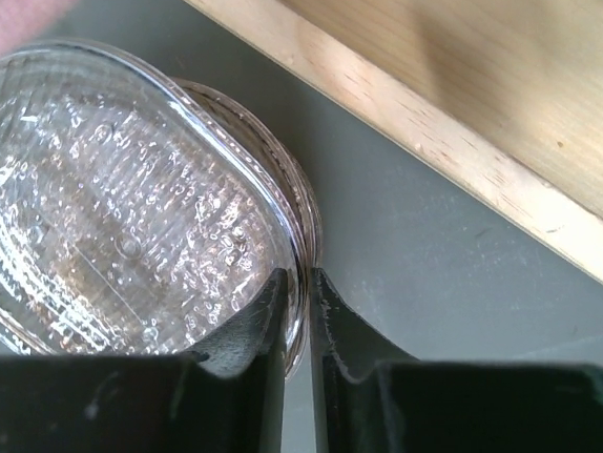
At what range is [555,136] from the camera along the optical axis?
17.0 centimetres

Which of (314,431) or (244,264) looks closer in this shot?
(244,264)

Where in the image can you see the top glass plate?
(121, 207)

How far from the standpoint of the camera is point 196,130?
13.5 cm

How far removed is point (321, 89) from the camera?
5.45 inches

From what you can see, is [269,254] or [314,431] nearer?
[269,254]

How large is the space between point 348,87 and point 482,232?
9.9 centimetres

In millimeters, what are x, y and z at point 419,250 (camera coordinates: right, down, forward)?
(56, 11, 195)

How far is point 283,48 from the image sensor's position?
0.137 m

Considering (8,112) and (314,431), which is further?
(314,431)

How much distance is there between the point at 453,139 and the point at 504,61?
0.207 feet

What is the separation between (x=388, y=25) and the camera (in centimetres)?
17.3

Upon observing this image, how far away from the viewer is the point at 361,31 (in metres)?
0.175

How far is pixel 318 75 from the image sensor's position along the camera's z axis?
136 mm

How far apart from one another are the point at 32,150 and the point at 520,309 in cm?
21.8

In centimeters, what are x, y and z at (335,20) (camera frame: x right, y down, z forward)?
(1.5, -8.9, 17.6)

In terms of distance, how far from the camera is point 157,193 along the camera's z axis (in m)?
0.148

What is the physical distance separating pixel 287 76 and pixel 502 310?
15.0 centimetres
